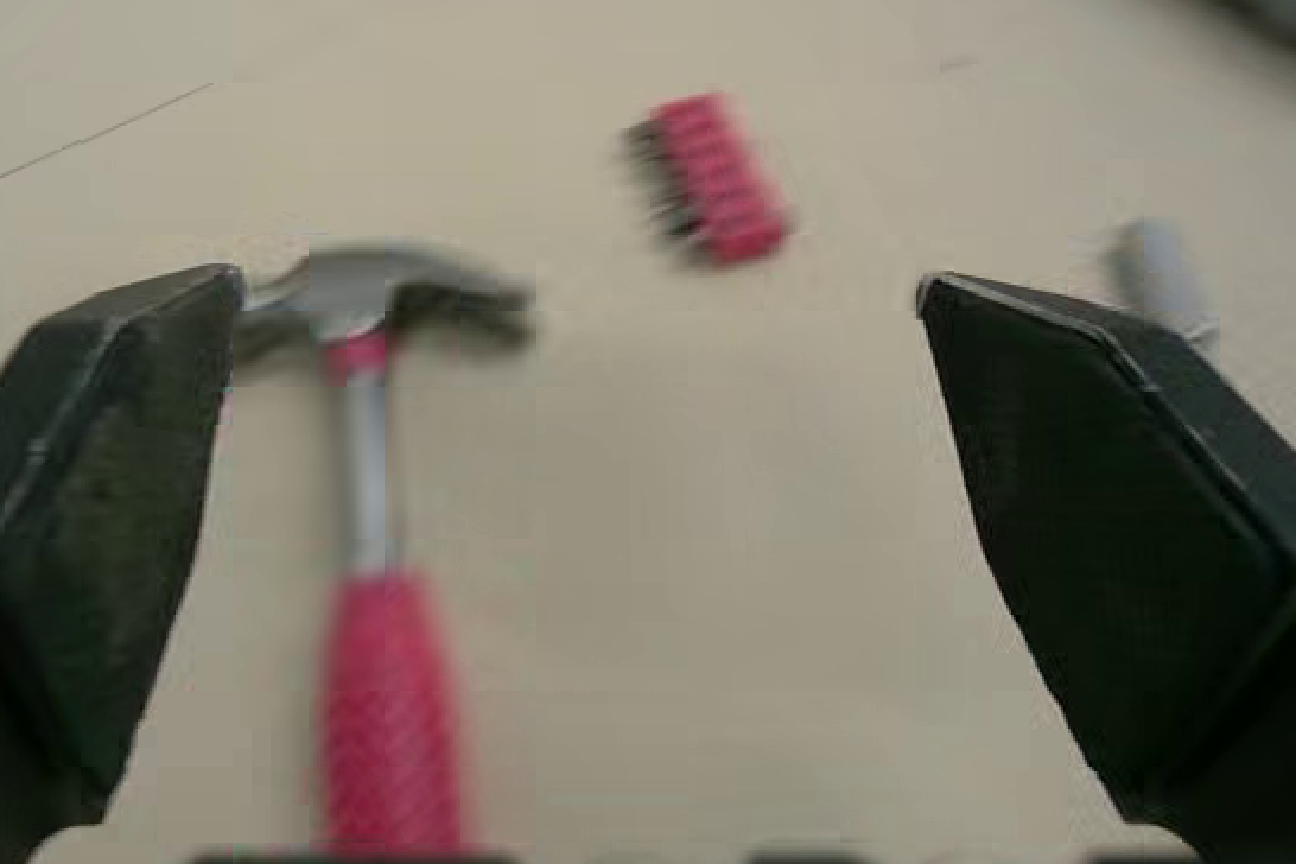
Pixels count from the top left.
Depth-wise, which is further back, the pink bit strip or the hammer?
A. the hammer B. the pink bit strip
B
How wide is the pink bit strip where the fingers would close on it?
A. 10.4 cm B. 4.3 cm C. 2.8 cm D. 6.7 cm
C
